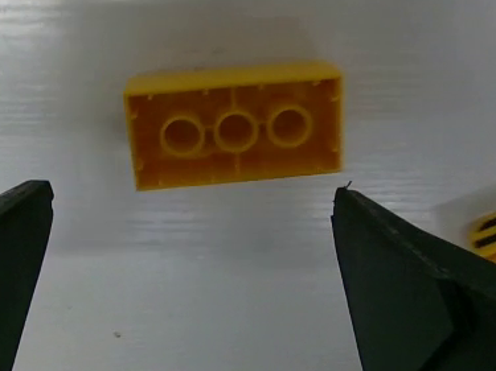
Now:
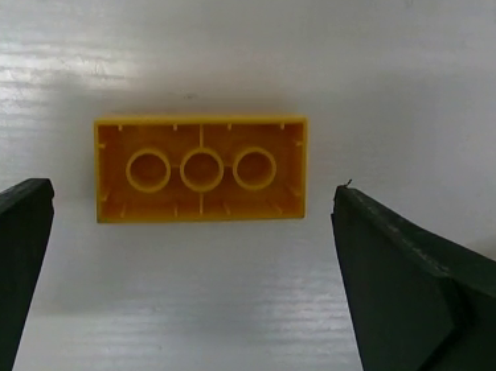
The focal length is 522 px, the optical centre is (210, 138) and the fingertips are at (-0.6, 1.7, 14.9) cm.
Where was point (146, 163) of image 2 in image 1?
[179, 128]
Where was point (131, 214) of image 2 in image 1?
[169, 181]
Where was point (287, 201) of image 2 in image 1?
[324, 156]
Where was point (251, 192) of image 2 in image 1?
[288, 149]
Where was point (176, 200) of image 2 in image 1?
[212, 163]
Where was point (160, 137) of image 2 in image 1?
[192, 102]
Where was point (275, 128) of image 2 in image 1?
[309, 85]
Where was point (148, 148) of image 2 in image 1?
[180, 114]
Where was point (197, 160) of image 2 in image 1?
[231, 122]
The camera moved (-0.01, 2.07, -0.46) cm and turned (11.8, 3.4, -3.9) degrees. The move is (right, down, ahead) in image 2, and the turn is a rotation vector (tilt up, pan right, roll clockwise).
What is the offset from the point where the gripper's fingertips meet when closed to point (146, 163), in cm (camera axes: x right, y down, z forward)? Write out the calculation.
In image 1: (179, 128)
Lens distortion: small
Corrected for the turn = (179, 128) rotated by (-11.8, -3.4, 3.9) degrees = (144, 234)
Shift in y = 234 - 163 = 71 px
Pixels from centre = 234 - 138 = 96 px
Depth = (focal length · move down - pixels from centre · move ahead) / shift = (522 · 2.07 - 96 · (-0.46)) / 71 = (1080.54 - (-44.16)) / 71 = 1124.7 / 71 = 15.8 cm
Right of the camera = (x - centre x) · depth / focal length = (146 - 210) · 15.8 / 522 = -1.9 cm
Down from the camera = (y - centre y) · depth / focal length = (163 - 138) · 15.8 / 522 = 0.8 cm
From the fingertips = (right, down, depth) - fingertips = (-1.9, 0.8, 15.8) - (-0.6, 1.7, 14.9) = (-1.3, -0.9, 0.9) cm
Between the fingers? maybe
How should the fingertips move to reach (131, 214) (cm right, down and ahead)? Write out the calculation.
In image 1: (169, 181)
Lens distortion: small
Corrected for the turn = (169, 181) rotated by (-11.8, -3.4, 3.9) degrees = (129, 289)
Shift in y = 289 - 214 = 75 px
Pixels from centre = 289 - 138 = 151 px
Depth = (focal length · move down - pixels from centre · move ahead) / shift = (522 · 2.07 - 151 · (-0.46)) / 75 = (1080.54 - (-69.46)) / 75 = 1150 / 75 = 15.3 cm
Right of the camera = (x - centre x) · depth / focal length = (131 - 210) · 15.3 / 522 = -2.3 cm
Down from the camera = (y - centre y) · depth / focal length = (214 - 138) · 15.3 / 522 = 2.2 cm
From the fingertips = (right, down, depth) - fingertips = (-2.3, 2.2, 15.3) - (-0.6, 1.7, 14.9) = (-1.7, 0.5, 0.4) cm
Between the fingers? yes
